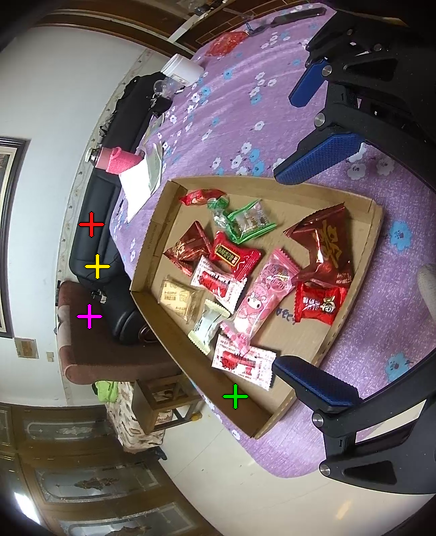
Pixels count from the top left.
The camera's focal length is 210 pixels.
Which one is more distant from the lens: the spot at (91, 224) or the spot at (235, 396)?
The spot at (91, 224)

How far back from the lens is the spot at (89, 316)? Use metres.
About 1.28 meters

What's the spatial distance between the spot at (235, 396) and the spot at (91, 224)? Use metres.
About 1.60 meters

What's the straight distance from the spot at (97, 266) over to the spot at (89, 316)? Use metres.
About 0.42 meters

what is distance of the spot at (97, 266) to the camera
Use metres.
About 1.46 meters

